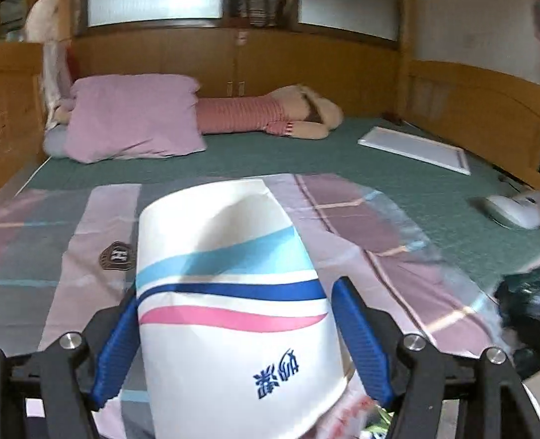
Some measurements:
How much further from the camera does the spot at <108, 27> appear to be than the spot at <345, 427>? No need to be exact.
902 mm

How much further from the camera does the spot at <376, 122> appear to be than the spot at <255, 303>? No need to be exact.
1558 mm

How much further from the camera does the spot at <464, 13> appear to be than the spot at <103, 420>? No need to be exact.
873 mm

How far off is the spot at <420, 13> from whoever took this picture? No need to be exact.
1428 mm

